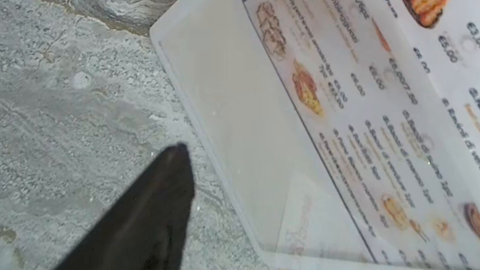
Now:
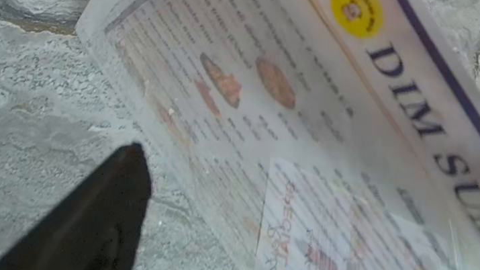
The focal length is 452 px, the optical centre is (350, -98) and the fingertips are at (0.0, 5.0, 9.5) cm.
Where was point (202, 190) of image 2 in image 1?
[235, 183]
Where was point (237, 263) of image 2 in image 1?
[259, 253]
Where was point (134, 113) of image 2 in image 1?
[187, 108]
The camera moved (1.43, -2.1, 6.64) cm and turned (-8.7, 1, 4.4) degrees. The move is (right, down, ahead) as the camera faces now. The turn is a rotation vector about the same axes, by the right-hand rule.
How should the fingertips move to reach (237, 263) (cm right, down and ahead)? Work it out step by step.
Match in image 1: (259, 253)
Lens distortion: small
Corrected for the turn = (259, 253) rotated by (8.7, -1, -4.4) degrees = (282, 160)
Shift in y = 160 - 263 = -103 px
Pixels from centre = 160 - (-98) = 258 px
Depth = (focal length * move down - pixels from centre * move ahead) / shift = (452 * (-2.1) - 258 * 6.64) / (-103) = (-949.2 - 1713.12) / (-103) = -2662.32 / (-103) = 25.8 cm
Right of the camera: about -6.5 cm
Down from the camera: about 19.3 cm
From the fingertips = (right, down, depth) - fingertips = (-6.5, 19.3, 25.8) - (0.0, 5.0, 9.5) = (-6.5, 14.3, 16.3) cm
Between the fingers? no
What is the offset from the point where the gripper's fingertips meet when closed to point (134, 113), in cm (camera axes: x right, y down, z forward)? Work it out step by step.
Match in image 1: (187, 108)
Lens distortion: small
Corrected for the turn = (187, 108) rotated by (8.7, -1, -4.4) degrees = (200, 42)
Shift in y = 42 - 113 = -71 px
Pixels from centre = 42 - (-98) = 140 px
Depth = (focal length * move down - pixels from centre * move ahead) / shift = (452 * (-2.1) - 140 * 6.64) / (-71) = (-949.2 - 929.6) / (-71) = -1878.8 / (-71) = 26.5 cm
Right of the camera: about -12.7 cm
Down from the camera: about 11.6 cm
From the fingertips = (right, down, depth) - fingertips = (-12.7, 11.6, 26.5) - (0.0, 5.0, 9.5) = (-12.7, 6.6, 17.0) cm
Between the fingers? no
